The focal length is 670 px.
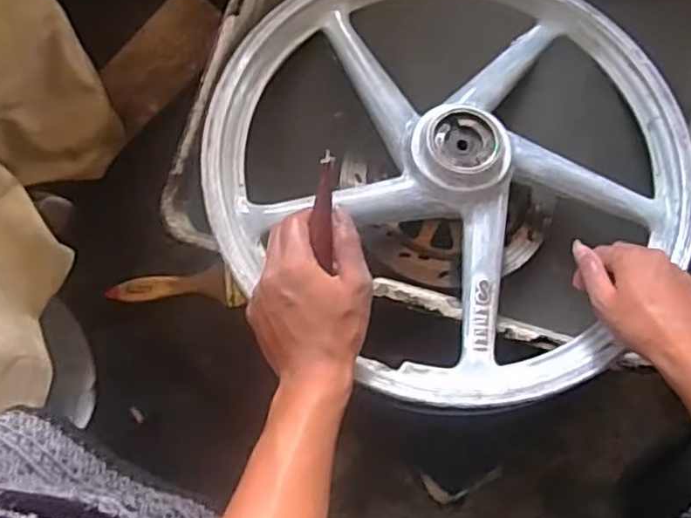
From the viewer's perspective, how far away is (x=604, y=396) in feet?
2.29

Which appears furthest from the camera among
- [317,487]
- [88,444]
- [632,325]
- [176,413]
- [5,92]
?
[176,413]

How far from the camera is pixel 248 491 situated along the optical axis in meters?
0.42

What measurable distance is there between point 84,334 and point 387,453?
0.32 m

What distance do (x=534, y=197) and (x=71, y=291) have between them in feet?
1.52

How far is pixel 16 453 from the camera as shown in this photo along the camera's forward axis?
484 mm

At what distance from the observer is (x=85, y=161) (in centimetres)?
67.5

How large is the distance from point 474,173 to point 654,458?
1.177ft

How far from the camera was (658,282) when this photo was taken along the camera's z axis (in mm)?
476

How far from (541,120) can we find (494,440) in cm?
33.6

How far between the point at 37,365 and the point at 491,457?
1.400ft

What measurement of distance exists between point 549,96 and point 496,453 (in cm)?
37.3

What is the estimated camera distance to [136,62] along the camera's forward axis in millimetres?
729

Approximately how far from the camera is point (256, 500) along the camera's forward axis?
1.348 ft

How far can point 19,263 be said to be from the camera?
1.900ft

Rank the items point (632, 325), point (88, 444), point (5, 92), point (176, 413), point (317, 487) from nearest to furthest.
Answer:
point (317, 487) < point (632, 325) < point (88, 444) < point (5, 92) < point (176, 413)

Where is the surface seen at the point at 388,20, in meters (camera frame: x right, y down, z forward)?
(0.045, -0.245, 0.668)

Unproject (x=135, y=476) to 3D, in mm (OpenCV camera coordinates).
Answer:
(-155, 163, 555)

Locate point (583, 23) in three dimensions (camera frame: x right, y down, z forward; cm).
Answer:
(24.5, -24.3, 64.4)

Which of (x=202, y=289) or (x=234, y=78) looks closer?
(x=234, y=78)

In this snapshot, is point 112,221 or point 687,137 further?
point 112,221

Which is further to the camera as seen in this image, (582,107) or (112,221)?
(112,221)

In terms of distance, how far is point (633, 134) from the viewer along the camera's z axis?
2.048ft
